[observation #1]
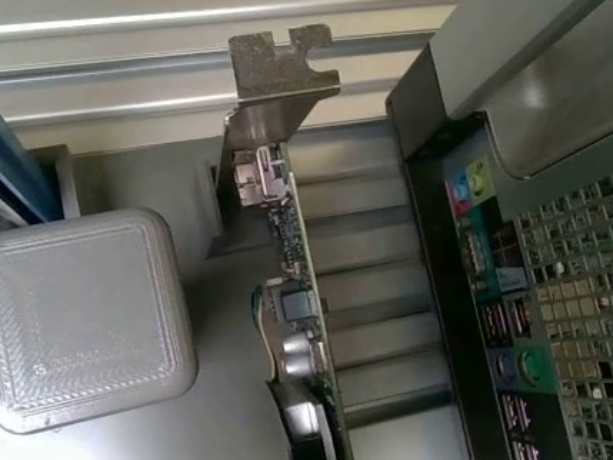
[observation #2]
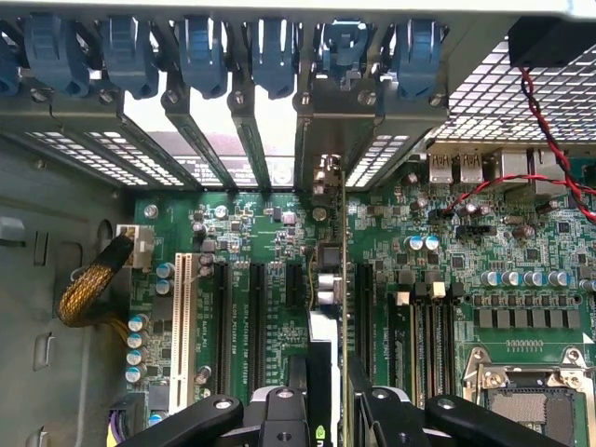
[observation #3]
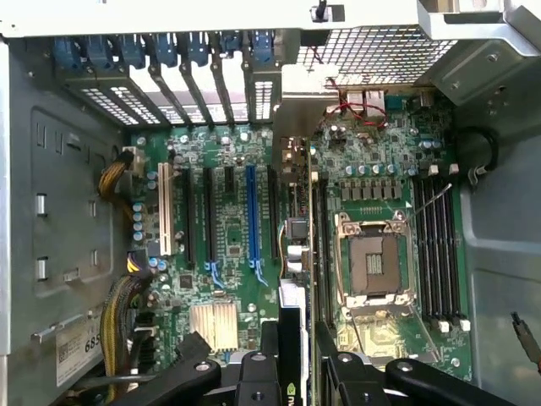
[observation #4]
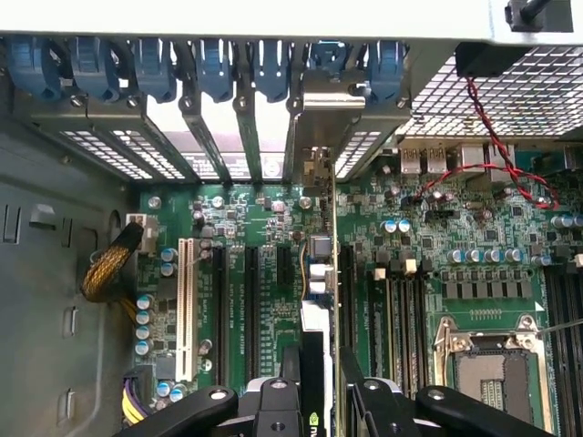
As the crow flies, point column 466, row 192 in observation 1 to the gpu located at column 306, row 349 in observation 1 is 10.9 cm.
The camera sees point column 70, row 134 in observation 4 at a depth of 14.8 cm.
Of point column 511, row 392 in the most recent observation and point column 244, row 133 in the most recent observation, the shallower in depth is point column 244, row 133 in the most recent observation.
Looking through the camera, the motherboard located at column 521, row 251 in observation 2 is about 22.0 cm away.
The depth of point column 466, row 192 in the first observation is 21.9 cm.
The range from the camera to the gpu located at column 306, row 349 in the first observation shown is 14.0 cm.
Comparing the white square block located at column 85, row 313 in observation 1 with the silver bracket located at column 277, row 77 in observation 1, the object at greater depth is the silver bracket.
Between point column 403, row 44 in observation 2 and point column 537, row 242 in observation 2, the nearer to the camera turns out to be point column 403, row 44 in observation 2.
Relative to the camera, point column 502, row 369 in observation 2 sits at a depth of 21.0 cm.
